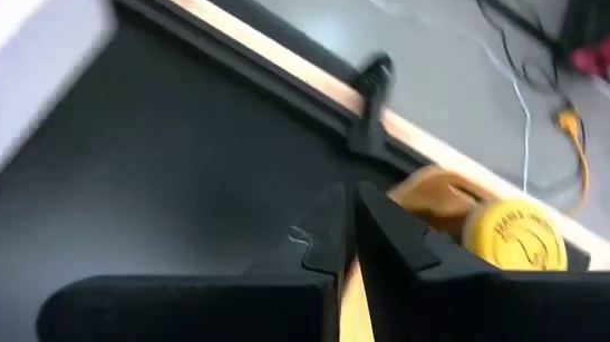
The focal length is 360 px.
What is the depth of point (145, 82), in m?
0.256
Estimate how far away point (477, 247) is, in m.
0.167
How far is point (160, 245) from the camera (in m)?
0.235
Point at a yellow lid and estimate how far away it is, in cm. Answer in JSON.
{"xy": [513, 235], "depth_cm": 16.9}
